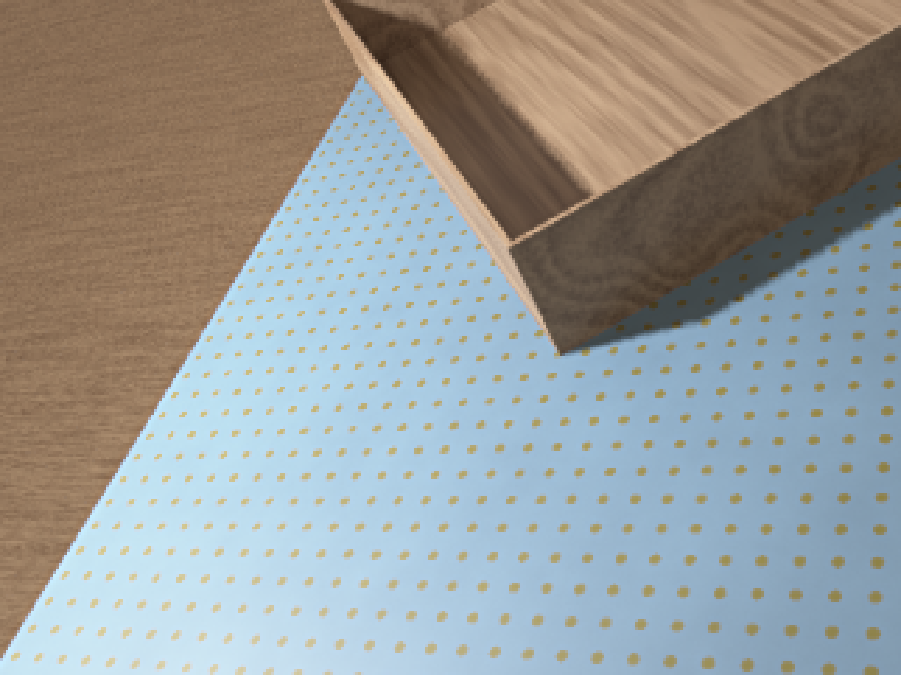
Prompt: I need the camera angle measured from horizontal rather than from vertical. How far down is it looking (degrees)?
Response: 38°

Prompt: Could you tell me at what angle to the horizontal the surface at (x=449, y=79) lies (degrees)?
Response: 0°

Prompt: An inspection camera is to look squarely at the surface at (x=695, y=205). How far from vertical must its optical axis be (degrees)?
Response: 90°

